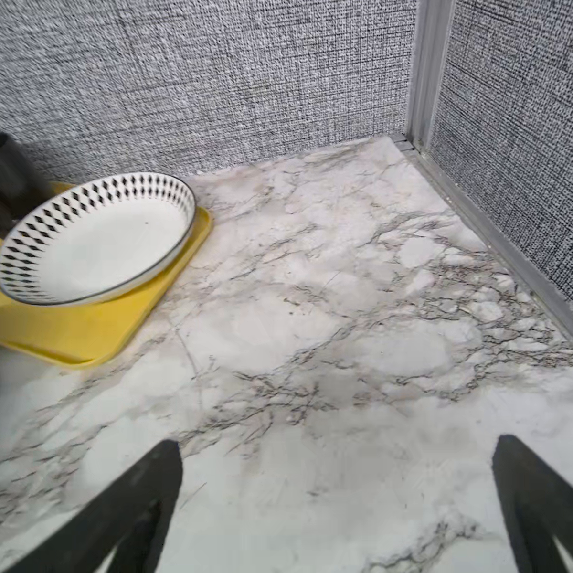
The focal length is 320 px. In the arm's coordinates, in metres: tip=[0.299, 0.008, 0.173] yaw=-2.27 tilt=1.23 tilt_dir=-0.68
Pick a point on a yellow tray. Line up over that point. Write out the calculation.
Yellow tray: at (74, 337)
Going straight down, the gripper lands at: (349, 541)
Error right in the picture ≈ -0.266 m
Error up in the picture ≈ 0.149 m
Picture right, in the arm's axes = (cos(yaw), sin(yaw)) = (cos(-2.27), sin(-2.27)) = (-0.644, -0.765)
Picture up, in the arm's axes = (-sin(yaw), cos(yaw)) = (0.765, -0.644)
Move = error right × picture right + error up × picture up = -0.266 × (-0.644, -0.765) + 0.149 × (0.765, -0.644) = (0.285, 0.108) m
Goal = tip + move = (0.299, 0.008) + (0.285, 0.108) = (0.584, 0.116) m
Distance to move = √(0.285² + 0.108²) = 0.305 m
Lined up already (within 0.02 m)? 0.305 ≥ 0.02, so no
